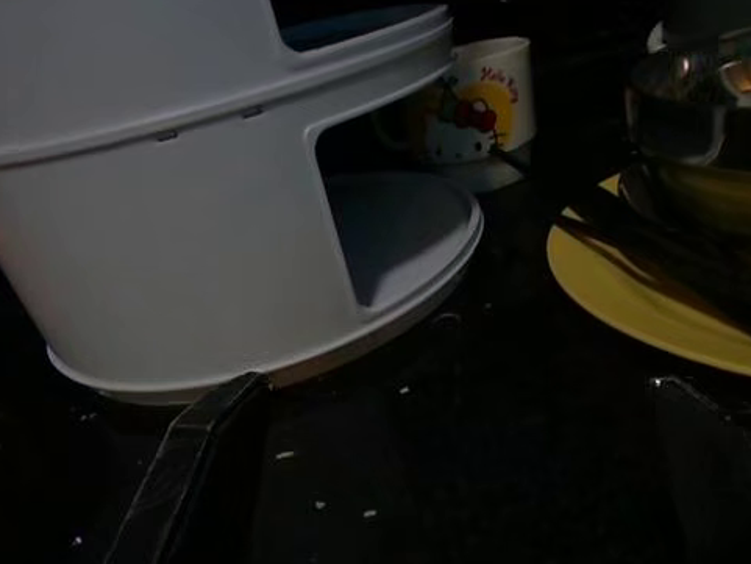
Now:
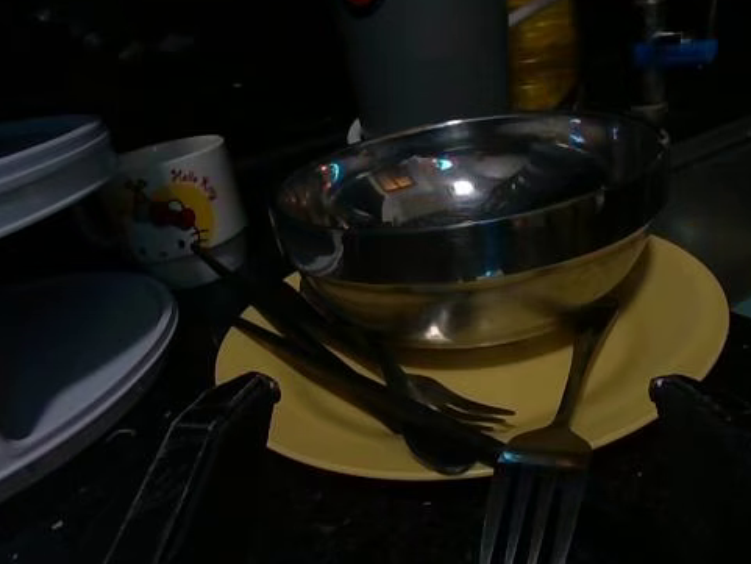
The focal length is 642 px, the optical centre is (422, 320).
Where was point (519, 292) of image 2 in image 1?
out of view
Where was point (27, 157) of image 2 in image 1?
[406, 28]
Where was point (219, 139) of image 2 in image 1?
[526, 41]
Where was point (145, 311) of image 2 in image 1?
[452, 207]
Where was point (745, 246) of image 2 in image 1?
out of view
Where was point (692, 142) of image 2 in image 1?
out of view
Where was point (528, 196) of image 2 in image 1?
out of view
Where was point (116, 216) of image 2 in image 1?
[419, 115]
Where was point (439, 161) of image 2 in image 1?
out of view
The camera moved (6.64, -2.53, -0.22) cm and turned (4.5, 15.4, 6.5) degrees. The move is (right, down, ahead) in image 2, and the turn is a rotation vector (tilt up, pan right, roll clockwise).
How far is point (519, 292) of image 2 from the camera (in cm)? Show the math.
Match in image 1: out of view, so can't triangulate
Depth by eye ~ 23.7 cm
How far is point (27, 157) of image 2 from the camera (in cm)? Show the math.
Match in image 1: (406, 28)
Lens distortion: small
Corrected for the turn = (406, 28) rotated by (-4.5, -15.4, -6.5) degrees = (200, 88)
Shift in x = 200 - 27 = 173 px
Pixels from centre = 200 - 422 = -222 px
Depth = (focal length * move right - pixels from centre * move ahead) / shift = (642 * 6.64 - (-222) * (-0.22)) / 173 = (4262.88 - 48.84) / 173 = 4214.04 / 173 = 24.4 cm
